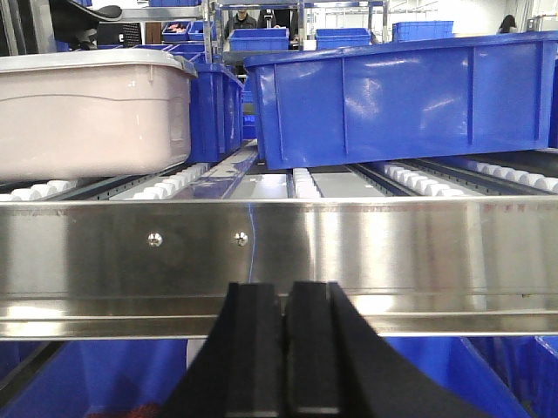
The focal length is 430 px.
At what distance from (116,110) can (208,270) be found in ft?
0.962

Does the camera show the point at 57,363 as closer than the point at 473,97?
No

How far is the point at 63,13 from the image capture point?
103.7 centimetres

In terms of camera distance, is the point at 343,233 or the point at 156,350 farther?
the point at 156,350

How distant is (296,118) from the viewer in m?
0.636

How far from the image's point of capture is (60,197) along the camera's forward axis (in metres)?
0.500

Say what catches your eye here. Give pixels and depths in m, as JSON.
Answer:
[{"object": "big blue crate", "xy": [411, 95], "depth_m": 0.628}, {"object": "rail", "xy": [349, 245], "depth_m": 0.286}, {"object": "bin", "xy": [86, 112], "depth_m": 0.506}]

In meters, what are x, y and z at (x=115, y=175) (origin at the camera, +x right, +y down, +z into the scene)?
(-0.202, -0.023, 0.542)

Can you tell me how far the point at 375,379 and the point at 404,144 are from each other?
23.99 inches

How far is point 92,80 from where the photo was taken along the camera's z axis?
493 mm

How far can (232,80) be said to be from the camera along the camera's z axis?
2.737ft

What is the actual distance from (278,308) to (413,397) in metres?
0.039

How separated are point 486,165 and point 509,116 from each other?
3.00 inches

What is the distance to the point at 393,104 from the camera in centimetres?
63.2

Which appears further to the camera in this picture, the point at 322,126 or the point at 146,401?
the point at 146,401

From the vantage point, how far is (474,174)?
2.089 feet

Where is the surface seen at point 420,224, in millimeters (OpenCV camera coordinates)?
(91, 20, 283)

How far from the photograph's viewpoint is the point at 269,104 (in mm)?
631
